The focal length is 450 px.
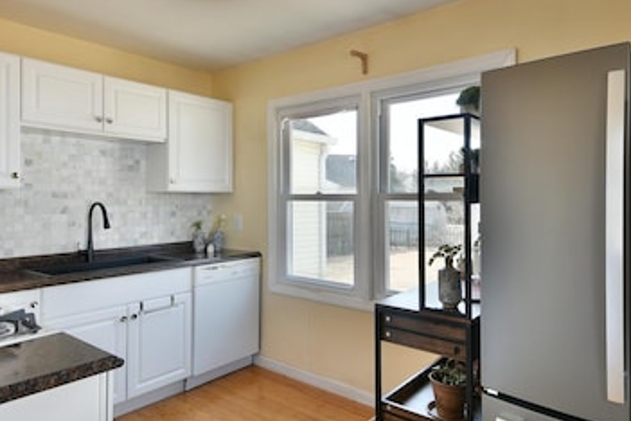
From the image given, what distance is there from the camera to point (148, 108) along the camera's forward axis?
312cm

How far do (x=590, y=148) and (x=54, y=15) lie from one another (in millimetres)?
2837

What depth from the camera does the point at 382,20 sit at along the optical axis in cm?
278

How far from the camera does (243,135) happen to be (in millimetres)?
3679

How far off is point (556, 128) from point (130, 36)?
8.81ft

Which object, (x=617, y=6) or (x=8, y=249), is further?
(x=8, y=249)

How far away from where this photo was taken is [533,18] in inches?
88.7

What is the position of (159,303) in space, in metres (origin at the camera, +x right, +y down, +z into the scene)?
(-1.02, 0.59, 2.91)

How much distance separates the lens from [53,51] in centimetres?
289

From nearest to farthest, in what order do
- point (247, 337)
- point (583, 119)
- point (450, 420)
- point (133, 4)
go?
1. point (583, 119)
2. point (450, 420)
3. point (133, 4)
4. point (247, 337)

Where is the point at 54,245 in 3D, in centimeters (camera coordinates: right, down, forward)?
(-173, 23, 295)

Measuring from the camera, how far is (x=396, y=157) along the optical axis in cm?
289

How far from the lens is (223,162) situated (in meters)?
3.67

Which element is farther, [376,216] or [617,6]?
[376,216]

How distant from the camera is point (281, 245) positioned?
3459mm

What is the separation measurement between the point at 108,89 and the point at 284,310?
1997 millimetres

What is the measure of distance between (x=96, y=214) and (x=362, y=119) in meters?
1.99

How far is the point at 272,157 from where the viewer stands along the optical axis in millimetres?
3441

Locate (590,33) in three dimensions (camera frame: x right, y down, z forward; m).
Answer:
(1.26, -0.82, 2.10)

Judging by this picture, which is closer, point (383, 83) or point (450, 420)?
point (450, 420)

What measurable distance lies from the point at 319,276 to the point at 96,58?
7.29 ft

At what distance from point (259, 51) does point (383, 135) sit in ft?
3.87

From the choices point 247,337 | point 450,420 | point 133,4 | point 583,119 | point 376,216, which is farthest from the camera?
point 247,337
